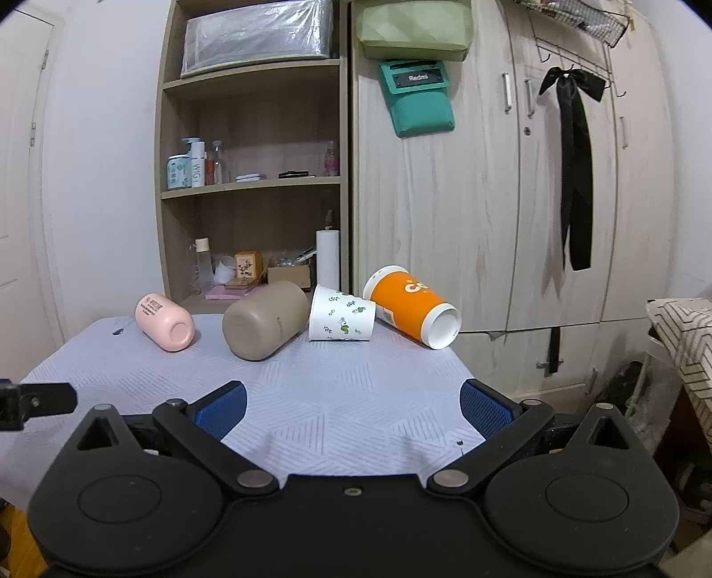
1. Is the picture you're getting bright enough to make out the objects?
Yes, the scene is brightly and evenly lit, and the objects are easy to make out.
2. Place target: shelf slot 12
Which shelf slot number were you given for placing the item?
Slot 12
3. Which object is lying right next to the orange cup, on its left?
A white cup with a small green pattern is lying next to it.
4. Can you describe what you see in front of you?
I see my black gripper facing a cloth-covered table with several cups and containers lying on their sides, with open shelves and pale wooden cupboards behind.
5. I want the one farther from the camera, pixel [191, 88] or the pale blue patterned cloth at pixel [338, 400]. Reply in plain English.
Pixel [191, 88], I'd say.
